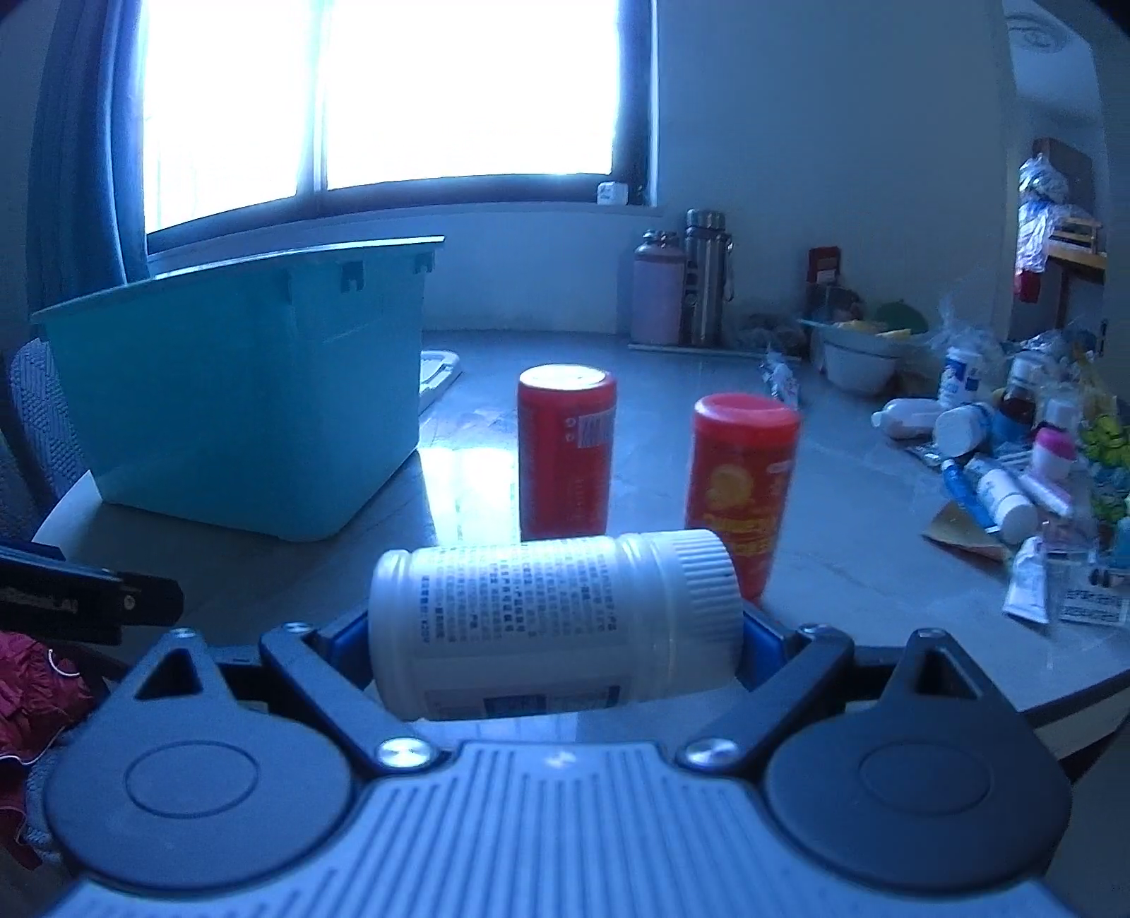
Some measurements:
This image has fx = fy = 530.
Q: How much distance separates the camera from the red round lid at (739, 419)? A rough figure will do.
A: That's 8 in.
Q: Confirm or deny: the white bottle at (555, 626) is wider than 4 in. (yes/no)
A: No
